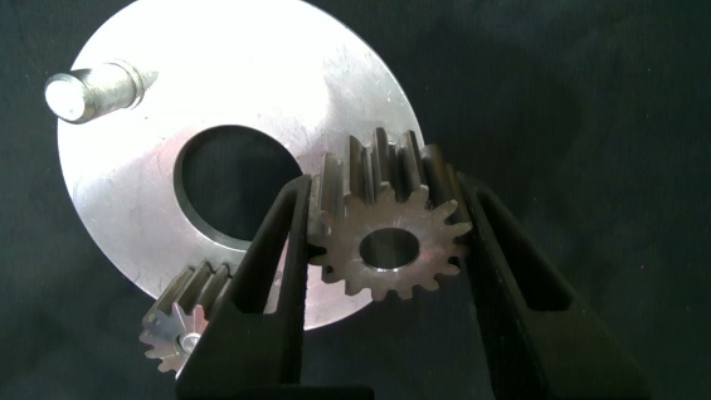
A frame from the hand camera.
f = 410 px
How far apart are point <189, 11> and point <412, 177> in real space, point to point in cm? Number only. 9.1
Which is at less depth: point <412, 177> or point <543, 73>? point <412, 177>
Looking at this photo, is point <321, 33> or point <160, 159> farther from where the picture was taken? point <160, 159>
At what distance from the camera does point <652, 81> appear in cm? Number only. 13.2
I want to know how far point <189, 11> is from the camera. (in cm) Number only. 12.8
